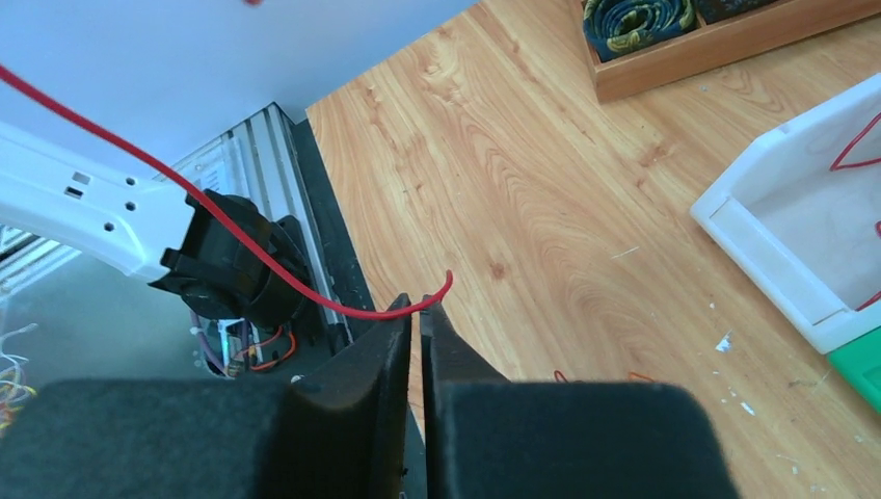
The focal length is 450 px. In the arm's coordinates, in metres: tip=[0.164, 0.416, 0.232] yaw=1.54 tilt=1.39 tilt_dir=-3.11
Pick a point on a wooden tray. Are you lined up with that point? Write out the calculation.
Wooden tray: pixel (723, 42)
Spot straight below the gripper: (526, 412)
Gap right in the image ~ 0.199 m
Gap up in the image ~ 0.274 m
Image right, in the arm's axes = (cos(yaw), sin(yaw)) = (cos(1.54), sin(1.54)) = (0.031, 1.000)
Image up, in the arm's axes = (-sin(yaw), cos(yaw)) = (-1.000, 0.031)
Move = gap right * image right + gap up * image up = 0.199 * (0.031, 1.000) + 0.274 * (-1.000, 0.031) = (-0.268, 0.207) m
Goal = tip + move = (0.164, 0.416) + (-0.268, 0.207) = (-0.104, 0.623) m
Distance to move = sqrt((-0.268)**2 + 0.207**2) = 0.339 m
Lined up (within 0.02 m)? 0.339 >= 0.02, so no
